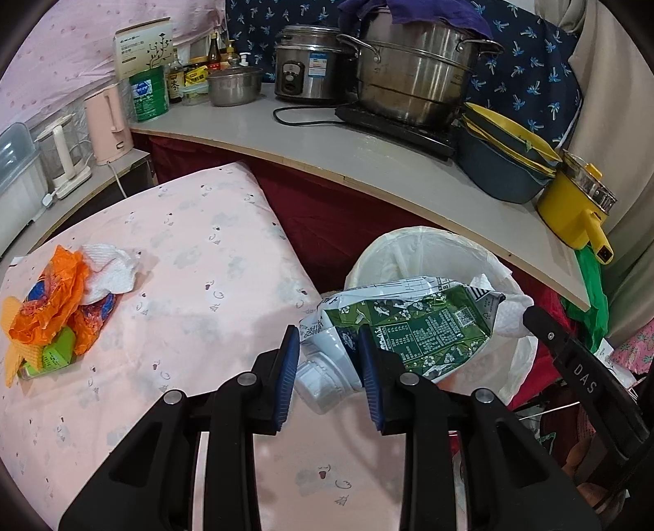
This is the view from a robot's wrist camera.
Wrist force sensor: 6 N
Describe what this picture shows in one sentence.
A black gripper with blue-lined jaws is near a crumpled green and white package above a lined waste bin, with a cloth-covered table holding wrappers on the left and a counter of cookware behind.
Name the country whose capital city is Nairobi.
Nairobi is the capital of Kenya.
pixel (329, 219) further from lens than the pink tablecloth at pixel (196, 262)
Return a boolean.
True
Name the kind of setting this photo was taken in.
An indoor kitchen area
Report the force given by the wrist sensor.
The wrist sensor reads 6 N.
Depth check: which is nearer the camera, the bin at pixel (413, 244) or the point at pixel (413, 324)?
The closer one is the point at pixel (413, 324).
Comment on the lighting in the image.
The scene is brightly and fairly evenly lit.
